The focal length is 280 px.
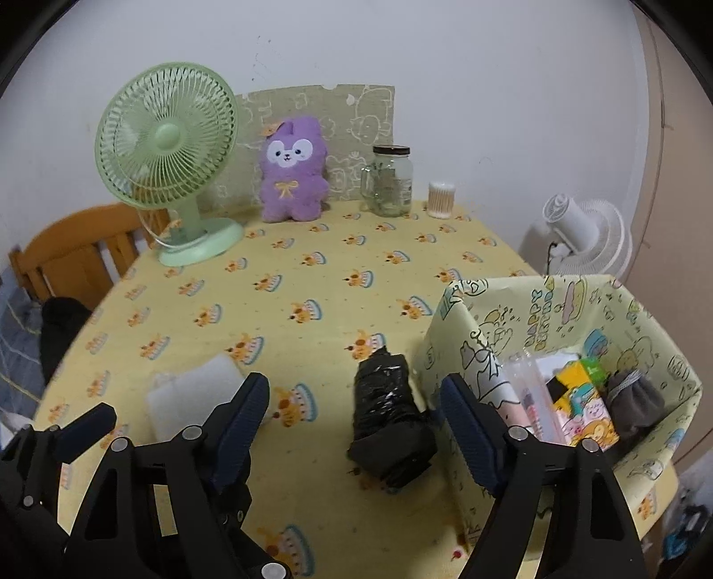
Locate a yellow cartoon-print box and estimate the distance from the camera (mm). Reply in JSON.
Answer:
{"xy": [556, 302], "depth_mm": 173}

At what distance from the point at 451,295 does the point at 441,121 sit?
22.33 inches

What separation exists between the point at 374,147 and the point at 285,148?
16.9cm

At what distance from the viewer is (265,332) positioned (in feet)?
0.879

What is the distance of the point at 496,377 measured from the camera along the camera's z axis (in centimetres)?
10.3

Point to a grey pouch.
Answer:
(632, 400)

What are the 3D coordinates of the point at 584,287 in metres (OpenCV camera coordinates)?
(0.194, -0.015, 0.170)

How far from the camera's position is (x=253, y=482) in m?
0.150

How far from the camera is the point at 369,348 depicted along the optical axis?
251 millimetres

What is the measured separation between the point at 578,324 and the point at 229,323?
354mm

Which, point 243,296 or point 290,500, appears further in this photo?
point 243,296

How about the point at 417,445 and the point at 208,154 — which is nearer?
the point at 417,445

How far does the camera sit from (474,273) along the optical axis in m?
0.354

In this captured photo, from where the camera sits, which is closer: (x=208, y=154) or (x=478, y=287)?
(x=478, y=287)

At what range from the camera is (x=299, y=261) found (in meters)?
0.382

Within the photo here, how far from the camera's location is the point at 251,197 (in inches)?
22.51

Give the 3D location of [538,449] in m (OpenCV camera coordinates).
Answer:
(0.055, 0.043, 0.060)

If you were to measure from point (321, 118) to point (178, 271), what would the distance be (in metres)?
0.420

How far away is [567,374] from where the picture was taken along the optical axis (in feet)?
0.519
